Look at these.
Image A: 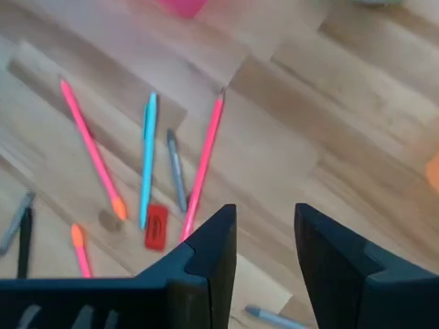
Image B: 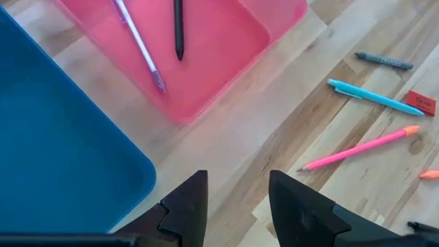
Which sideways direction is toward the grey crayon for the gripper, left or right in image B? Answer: right
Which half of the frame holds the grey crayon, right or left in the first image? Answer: left
